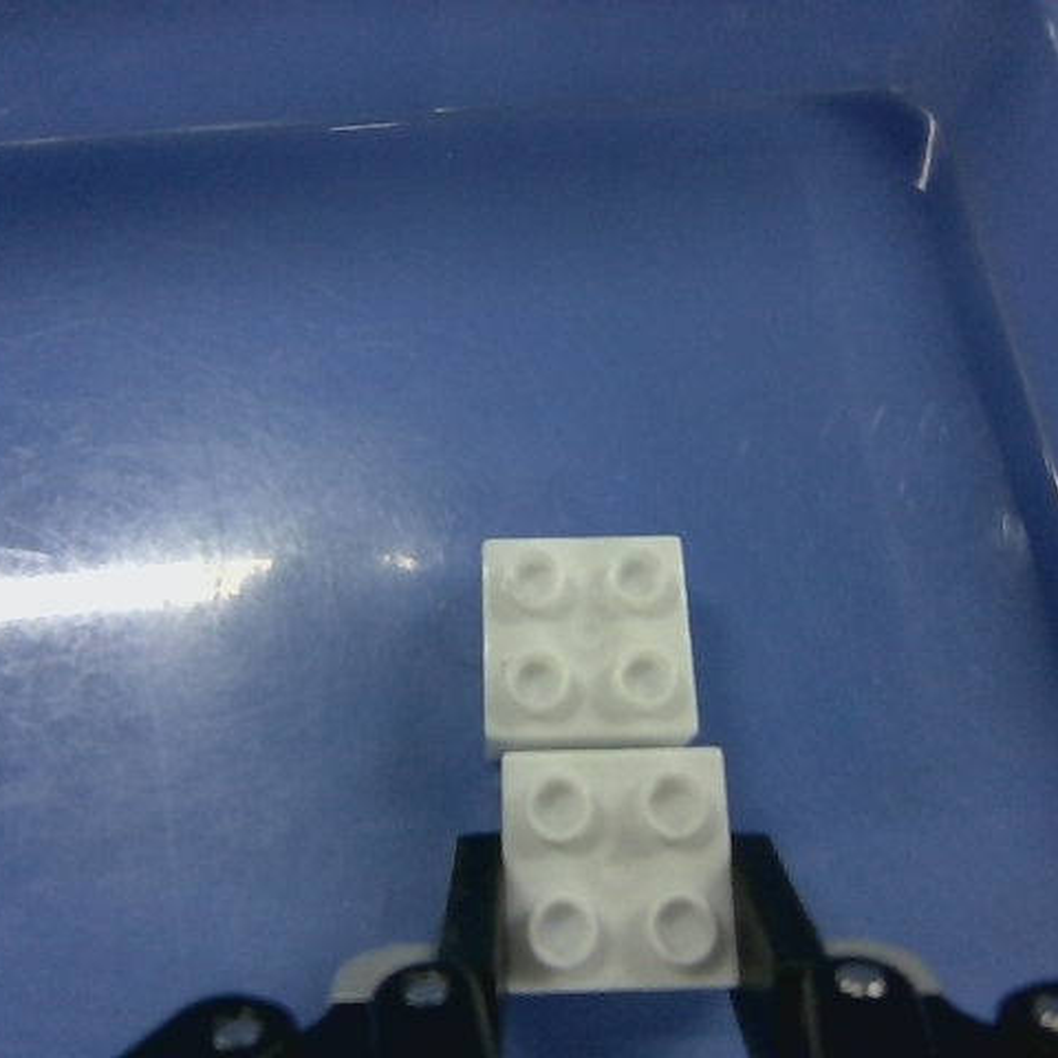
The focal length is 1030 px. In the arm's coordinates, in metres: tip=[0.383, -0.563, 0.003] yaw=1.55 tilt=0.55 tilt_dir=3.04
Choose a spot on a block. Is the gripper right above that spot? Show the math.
Block: pixel (618, 902)
Going straight down, the gripper lands at: (613, 898)
Gap right in the picture ≈ -0.001 m
Gap up in the picture ≈ -0.003 m
Picture right, in the arm's axes = (cos(yaw), sin(yaw)) = (cos(1.55), sin(1.55)) = (0.021, 1.000)
Picture up, in the arm's axes = (-sin(yaw), cos(yaw)) = (-1.000, 0.021)
Move = gap right · picture right + gap up · picture up = -0.001 · (0.021, 1.000) + (-0.003) · (-1.000, 0.021) = (0.003, -0.001) m
Target = tip + move = (0.383, -0.563) + (0.003, -0.001) = (0.386, -0.564) m
Length of the move = √(0.003² + (-0.001)²) = 0.003 m
Lined up (within 0.02 m)? 0.003 < 0.02, so yes
